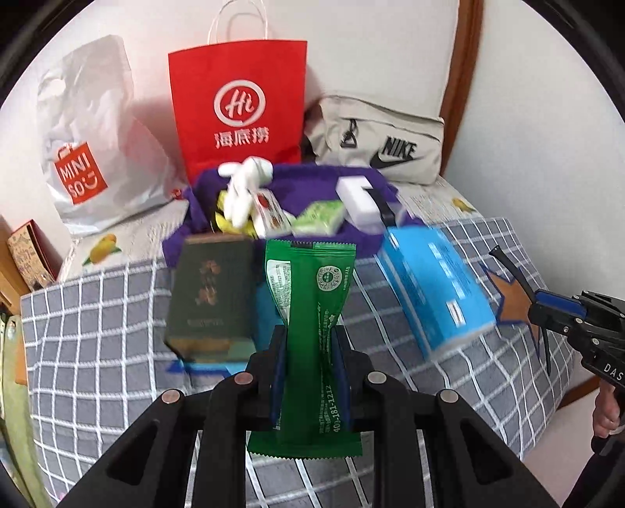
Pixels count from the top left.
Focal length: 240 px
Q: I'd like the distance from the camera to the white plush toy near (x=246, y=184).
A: About 0.280 m
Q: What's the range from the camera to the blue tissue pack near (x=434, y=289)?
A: About 0.226 m
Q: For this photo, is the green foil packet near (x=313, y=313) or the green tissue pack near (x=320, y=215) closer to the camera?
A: The green foil packet
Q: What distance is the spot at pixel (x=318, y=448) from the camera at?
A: About 0.089 m
